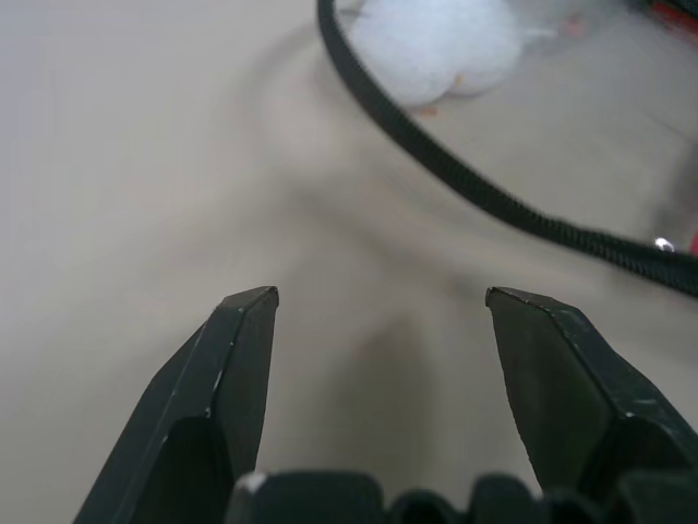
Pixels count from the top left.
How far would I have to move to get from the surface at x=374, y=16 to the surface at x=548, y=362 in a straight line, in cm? 15.0 cm.
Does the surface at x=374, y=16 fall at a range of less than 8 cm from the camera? Nope.
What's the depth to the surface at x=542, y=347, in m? 0.076 m.
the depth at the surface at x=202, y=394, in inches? 2.4 in.
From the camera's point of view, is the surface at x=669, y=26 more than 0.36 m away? Nope.
